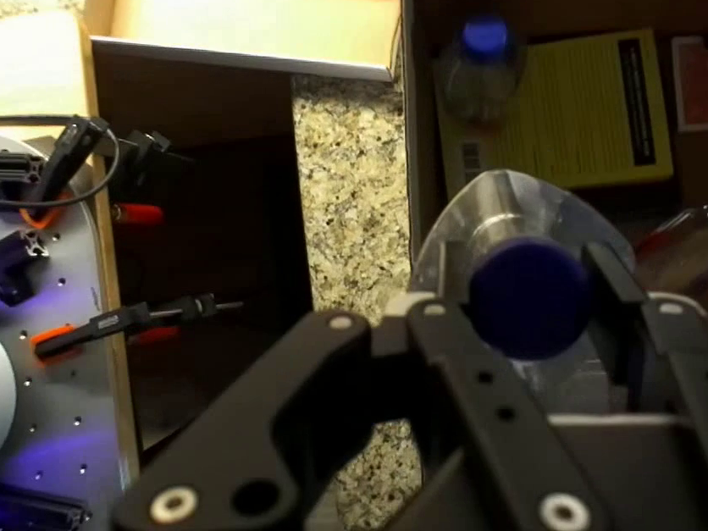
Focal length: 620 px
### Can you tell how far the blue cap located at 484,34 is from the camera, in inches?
The distance between the lens and the blue cap located at 484,34 is 16.1 inches.

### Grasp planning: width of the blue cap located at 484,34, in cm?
The estimated width of the blue cap located at 484,34 is 3.1 centimetres.

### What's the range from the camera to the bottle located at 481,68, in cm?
The bottle located at 481,68 has a depth from the camera of 41.2 centimetres.

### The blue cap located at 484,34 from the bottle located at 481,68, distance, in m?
A straight line from the blue cap located at 484,34 to the bottle located at 481,68 would be 0.022 metres long.

